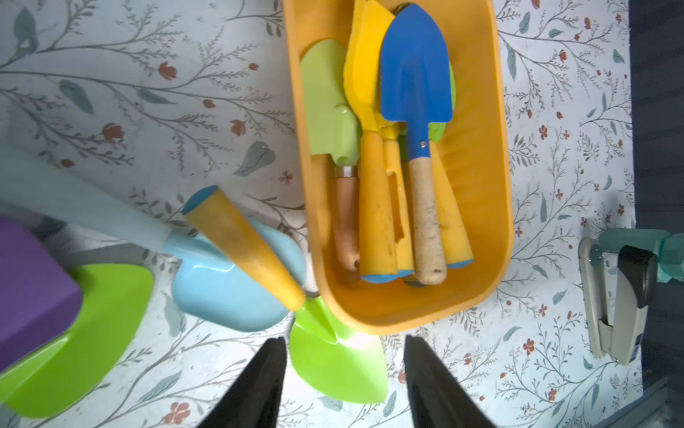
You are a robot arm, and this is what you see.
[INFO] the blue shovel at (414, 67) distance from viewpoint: 19.2 cm
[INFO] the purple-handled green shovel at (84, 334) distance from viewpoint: 15.0 cm
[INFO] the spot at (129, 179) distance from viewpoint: 16.0 cm
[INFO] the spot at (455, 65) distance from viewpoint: 21.2 cm
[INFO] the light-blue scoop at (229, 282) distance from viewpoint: 17.6 cm
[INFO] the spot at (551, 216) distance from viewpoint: 30.5 cm
